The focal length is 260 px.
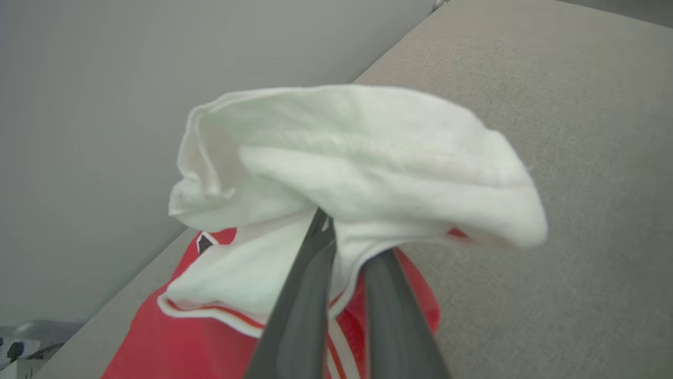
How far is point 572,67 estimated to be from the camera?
327mm

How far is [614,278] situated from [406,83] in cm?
30.7

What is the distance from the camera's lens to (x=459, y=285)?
0.212 m

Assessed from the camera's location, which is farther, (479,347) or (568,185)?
(568,185)

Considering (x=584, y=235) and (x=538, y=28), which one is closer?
(x=584, y=235)

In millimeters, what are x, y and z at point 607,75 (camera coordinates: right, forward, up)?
(350, 311, 135)

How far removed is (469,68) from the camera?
0.360m

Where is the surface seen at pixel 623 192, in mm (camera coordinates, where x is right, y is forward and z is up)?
(275, 231, -12)

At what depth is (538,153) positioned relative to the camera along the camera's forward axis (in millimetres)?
265

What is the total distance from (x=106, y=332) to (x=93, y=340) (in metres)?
0.017

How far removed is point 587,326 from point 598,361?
0.024m

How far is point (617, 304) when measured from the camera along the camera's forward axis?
189mm

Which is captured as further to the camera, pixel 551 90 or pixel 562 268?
pixel 551 90

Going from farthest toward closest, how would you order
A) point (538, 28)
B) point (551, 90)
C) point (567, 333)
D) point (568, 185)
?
point (538, 28), point (551, 90), point (568, 185), point (567, 333)

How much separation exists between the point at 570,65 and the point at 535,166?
0.625ft

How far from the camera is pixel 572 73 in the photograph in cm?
31.9

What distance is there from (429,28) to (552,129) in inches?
11.19

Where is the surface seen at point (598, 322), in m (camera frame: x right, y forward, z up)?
(0.202, 0.185, -0.110)

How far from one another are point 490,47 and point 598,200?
264 mm

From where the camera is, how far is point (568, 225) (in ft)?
0.734

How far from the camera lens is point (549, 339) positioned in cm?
18.4

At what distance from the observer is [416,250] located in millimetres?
231

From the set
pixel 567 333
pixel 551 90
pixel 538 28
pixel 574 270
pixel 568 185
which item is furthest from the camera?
pixel 538 28
